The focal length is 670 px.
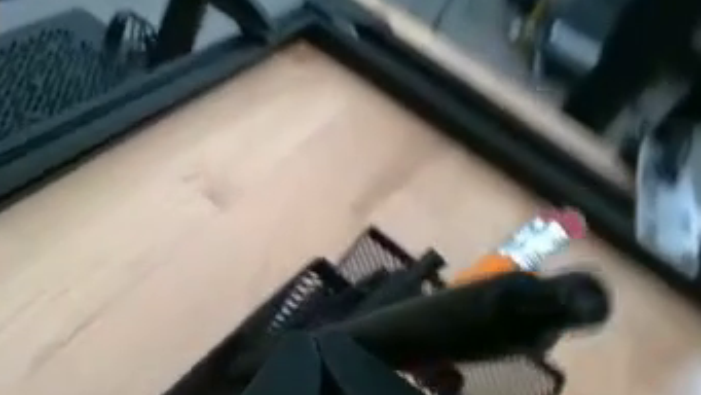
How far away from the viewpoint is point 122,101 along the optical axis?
1.103 feet

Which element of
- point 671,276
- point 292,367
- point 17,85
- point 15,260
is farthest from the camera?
point 17,85

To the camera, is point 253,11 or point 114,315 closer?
point 114,315

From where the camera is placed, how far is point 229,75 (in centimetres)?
41.6

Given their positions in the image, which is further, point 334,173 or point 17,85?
point 17,85

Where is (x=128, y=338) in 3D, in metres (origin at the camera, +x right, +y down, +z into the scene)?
(-0.086, 0.054, 0.246)

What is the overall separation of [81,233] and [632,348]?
1.043 feet

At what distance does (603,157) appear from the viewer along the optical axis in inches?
21.88

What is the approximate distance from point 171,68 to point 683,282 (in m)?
0.367

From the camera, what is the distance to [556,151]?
51.5 cm

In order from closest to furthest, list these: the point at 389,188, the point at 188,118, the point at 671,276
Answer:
the point at 188,118 → the point at 389,188 → the point at 671,276

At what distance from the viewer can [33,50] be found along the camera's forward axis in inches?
32.24

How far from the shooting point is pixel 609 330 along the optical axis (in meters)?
0.414

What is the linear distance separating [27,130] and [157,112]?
0.080 meters

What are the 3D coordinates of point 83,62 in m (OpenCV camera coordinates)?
(-0.354, -0.179, 0.848)

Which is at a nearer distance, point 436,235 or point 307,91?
point 436,235

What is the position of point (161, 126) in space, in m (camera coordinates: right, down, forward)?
(-0.103, -0.039, 0.353)

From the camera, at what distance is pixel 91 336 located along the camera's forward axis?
238 mm

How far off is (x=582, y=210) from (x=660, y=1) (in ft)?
1.761

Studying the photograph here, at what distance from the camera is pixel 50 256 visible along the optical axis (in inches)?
10.07

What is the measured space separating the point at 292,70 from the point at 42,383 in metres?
0.302

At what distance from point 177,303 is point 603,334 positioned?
0.259m

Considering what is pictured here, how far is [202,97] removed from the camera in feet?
1.284
